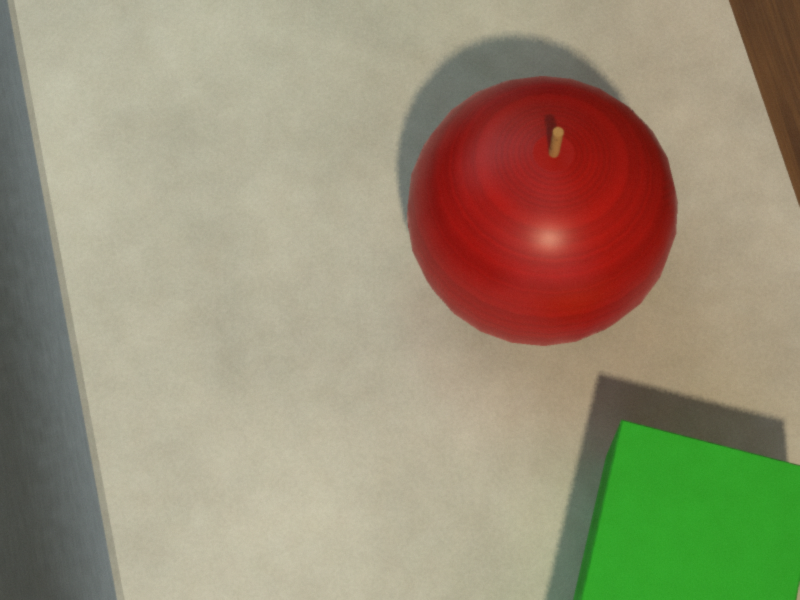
Of point (428,155) and point (36,489), the one in front from the camera's view is point (428,155).
The estimated depth of point (648,161) from the camera is 40.7 cm.
From the look of it, point (29,90) is 47.4 cm from the camera.
